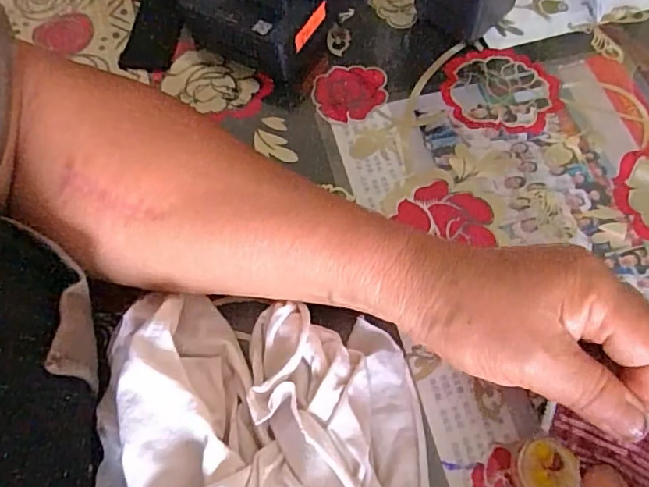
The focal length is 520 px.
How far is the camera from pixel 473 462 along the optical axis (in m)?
0.238

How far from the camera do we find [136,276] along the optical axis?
9.90 inches

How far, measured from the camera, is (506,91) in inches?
12.93

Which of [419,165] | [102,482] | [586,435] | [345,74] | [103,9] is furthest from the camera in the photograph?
[103,9]

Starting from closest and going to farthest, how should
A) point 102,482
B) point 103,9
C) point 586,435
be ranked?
point 586,435 → point 102,482 → point 103,9

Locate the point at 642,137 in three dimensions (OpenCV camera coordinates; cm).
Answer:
(19.7, -6.5, 30.6)

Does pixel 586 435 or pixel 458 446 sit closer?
pixel 586 435

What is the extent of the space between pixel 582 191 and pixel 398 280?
6.04 inches

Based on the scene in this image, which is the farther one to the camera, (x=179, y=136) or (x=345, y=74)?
(x=345, y=74)

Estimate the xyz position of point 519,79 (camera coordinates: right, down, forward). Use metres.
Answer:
(0.129, -0.108, 0.332)

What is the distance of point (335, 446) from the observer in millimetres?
222

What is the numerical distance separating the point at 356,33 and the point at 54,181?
0.722 feet

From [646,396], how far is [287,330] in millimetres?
152

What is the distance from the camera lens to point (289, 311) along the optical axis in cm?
25.4

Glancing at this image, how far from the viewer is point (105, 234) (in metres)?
0.239

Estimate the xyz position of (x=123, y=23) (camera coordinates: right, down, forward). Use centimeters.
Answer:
(-13.7, -15.1, 37.1)

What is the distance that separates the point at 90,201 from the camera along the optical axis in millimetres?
234

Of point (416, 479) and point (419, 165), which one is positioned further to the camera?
point (419, 165)

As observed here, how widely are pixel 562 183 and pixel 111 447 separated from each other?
0.267 metres

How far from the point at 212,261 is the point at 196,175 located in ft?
0.125

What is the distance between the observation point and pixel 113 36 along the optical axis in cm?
36.8

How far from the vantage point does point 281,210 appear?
228 millimetres

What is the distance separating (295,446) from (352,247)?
8.8 cm
